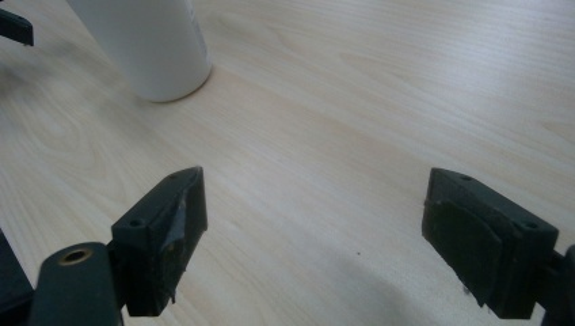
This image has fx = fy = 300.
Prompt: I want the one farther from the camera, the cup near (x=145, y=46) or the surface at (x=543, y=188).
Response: cup near (x=145, y=46)

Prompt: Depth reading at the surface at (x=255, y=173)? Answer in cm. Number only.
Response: 18.7

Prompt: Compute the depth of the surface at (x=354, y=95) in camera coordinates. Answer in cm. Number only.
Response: 21.5

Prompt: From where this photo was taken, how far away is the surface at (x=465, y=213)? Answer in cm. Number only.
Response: 7.8

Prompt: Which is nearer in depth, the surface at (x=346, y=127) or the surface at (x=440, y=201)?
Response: surface at (x=440, y=201)

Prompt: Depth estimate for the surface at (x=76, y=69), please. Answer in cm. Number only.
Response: 29.5

